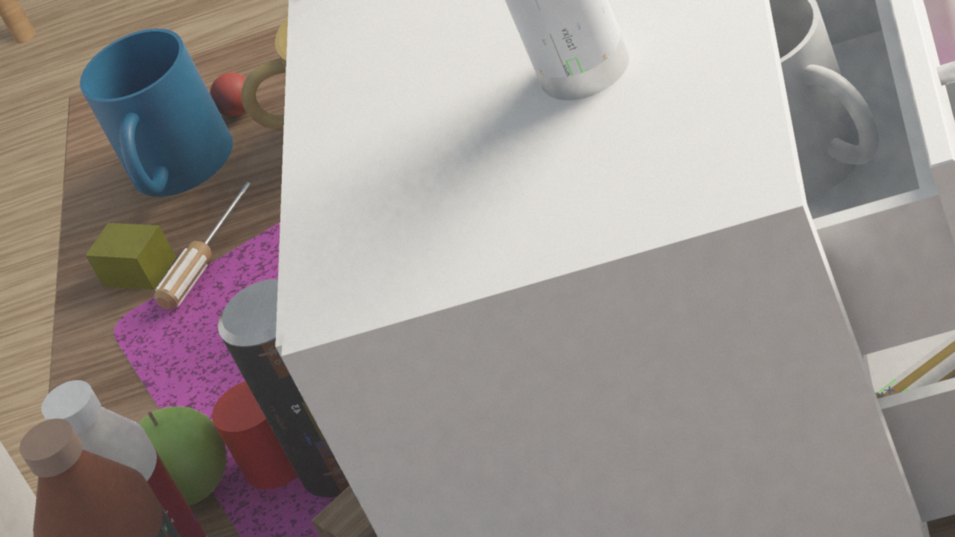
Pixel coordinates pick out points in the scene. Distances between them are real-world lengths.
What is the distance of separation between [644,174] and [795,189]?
0.268 ft

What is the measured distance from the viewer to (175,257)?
191.0cm

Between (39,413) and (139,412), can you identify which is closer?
(139,412)

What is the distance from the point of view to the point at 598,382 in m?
1.38

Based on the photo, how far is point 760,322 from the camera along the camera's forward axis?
4.459ft

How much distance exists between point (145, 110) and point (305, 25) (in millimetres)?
373

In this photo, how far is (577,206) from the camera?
4.499ft

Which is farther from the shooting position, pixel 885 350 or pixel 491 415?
pixel 885 350

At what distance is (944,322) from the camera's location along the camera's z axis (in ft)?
4.59

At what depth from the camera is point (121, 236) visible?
189.9 centimetres

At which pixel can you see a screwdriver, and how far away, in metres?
(189, 266), 1.872 metres

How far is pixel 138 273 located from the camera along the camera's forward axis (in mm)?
1886

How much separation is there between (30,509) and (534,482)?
100.4 centimetres

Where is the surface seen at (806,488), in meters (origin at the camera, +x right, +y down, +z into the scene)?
(0.162, 0.109, 1.430)

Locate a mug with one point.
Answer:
(157, 112)

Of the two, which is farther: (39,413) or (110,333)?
(39,413)

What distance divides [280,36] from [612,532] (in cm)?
58.8

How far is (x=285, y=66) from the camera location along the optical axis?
1.91 meters

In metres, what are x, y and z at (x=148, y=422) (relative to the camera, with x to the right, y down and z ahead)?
(-0.193, 0.091, 1.700)
